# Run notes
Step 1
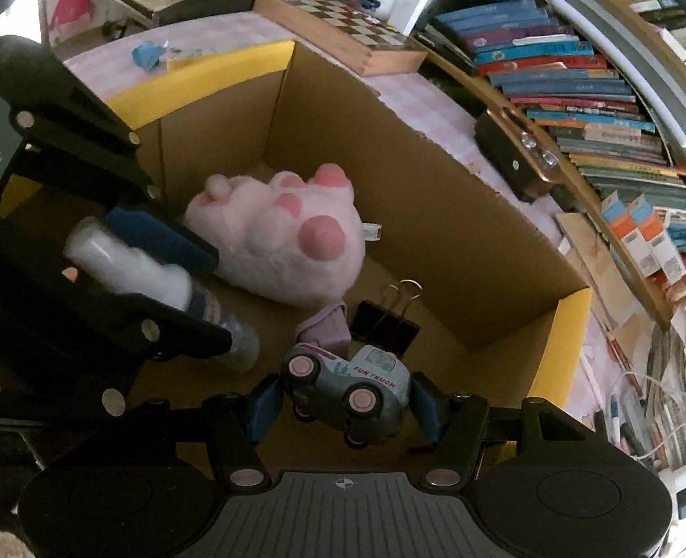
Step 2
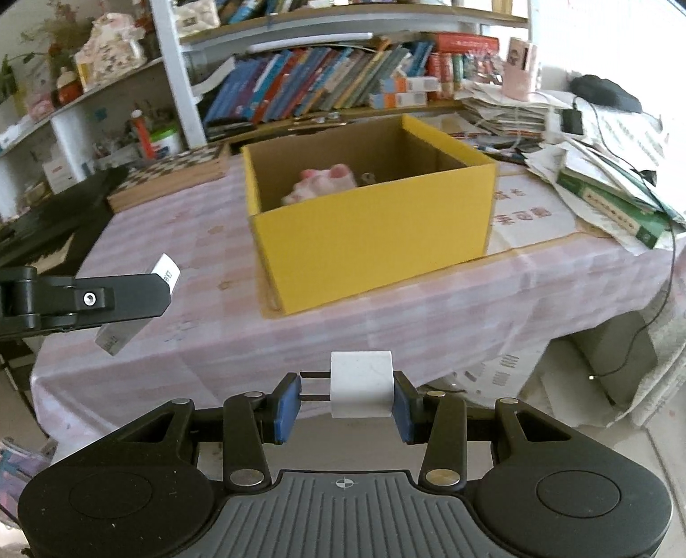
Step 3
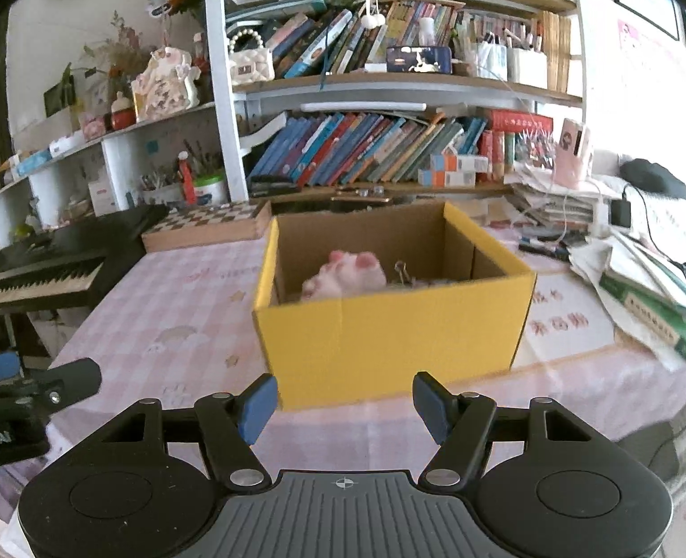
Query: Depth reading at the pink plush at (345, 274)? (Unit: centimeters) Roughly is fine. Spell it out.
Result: thirty-eight centimetres
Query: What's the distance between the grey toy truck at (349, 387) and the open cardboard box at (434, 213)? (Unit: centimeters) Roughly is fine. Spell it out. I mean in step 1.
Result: twelve centimetres
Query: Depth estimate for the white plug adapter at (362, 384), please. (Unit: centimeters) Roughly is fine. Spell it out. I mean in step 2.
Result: twelve centimetres
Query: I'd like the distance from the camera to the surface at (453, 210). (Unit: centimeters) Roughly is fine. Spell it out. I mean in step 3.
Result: forty-one centimetres
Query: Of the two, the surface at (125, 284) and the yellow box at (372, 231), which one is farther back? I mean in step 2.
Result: the yellow box at (372, 231)
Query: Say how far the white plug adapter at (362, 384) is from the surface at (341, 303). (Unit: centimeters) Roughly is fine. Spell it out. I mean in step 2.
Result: twenty-one centimetres
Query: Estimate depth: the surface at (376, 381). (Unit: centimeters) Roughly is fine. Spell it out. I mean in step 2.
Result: twelve centimetres
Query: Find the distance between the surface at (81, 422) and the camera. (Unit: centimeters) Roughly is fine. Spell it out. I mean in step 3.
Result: thirty centimetres
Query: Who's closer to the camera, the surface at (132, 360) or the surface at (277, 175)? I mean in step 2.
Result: the surface at (132, 360)
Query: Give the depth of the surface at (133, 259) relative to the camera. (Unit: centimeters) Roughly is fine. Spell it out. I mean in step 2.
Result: forty-six centimetres
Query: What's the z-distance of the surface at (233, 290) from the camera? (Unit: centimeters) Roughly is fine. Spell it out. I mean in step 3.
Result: fifty centimetres
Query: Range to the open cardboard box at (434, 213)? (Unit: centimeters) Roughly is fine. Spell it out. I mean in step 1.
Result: nineteen centimetres
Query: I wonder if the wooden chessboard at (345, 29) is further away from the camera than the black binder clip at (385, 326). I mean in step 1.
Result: yes
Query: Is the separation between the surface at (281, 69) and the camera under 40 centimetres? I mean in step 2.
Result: no
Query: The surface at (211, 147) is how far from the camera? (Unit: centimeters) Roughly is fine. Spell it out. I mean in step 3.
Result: ninety-five centimetres
